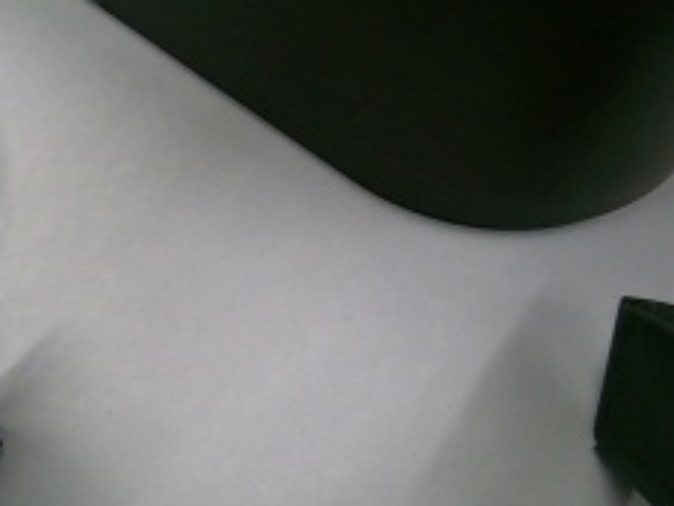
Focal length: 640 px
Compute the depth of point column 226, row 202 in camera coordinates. The camera is 11.5 centimetres from point column 226, row 202.
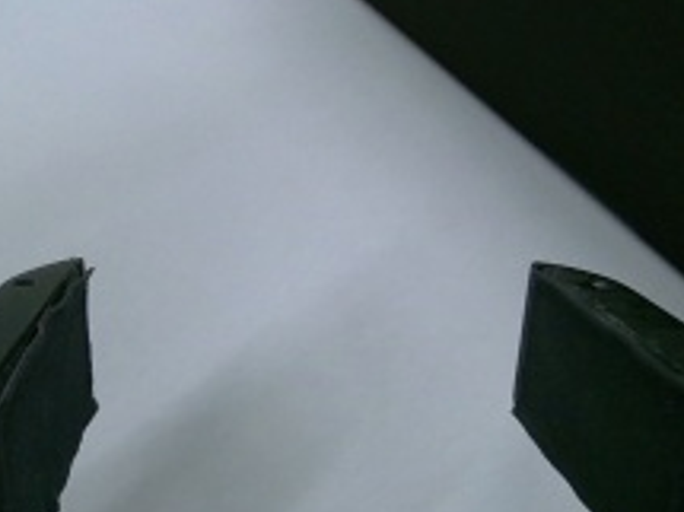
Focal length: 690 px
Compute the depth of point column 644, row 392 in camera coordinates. The camera is 7.9 centimetres from point column 644, row 392.
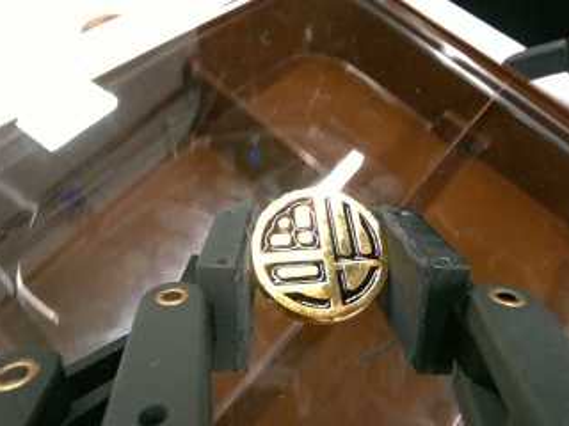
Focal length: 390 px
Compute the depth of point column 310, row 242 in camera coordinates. The camera is 9.3 centimetres from point column 310, row 242.
